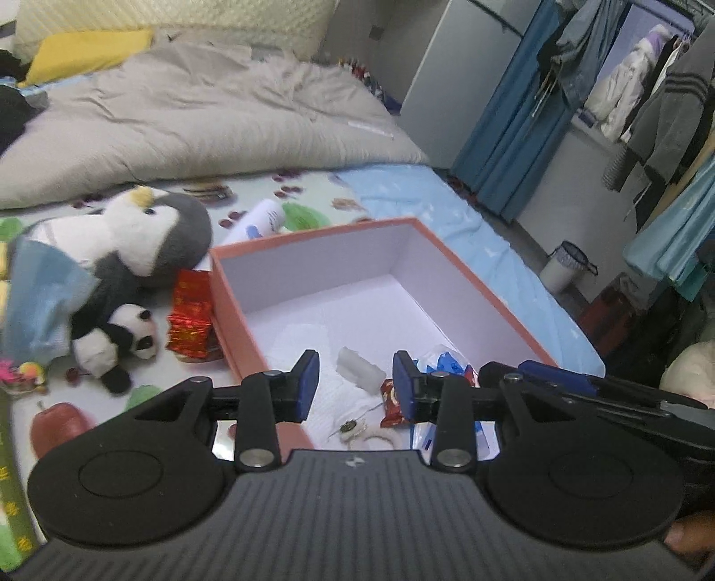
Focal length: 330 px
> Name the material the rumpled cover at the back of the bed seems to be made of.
Soft woven fabric
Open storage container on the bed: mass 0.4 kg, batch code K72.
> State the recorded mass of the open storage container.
0.4 kg
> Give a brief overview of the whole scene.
A black gripper reaches over a bed in a bedroom, with an open box holding a few small items in front of it. Plush toys lie on the patterned sheet to the left, and a grey duvet and yellow pillow are at the back. Clothes hang on the right beside a blue curtain.
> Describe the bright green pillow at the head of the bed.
The pillow at the head of the bed is yellow, not green.
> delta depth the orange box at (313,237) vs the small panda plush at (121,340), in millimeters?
115 mm
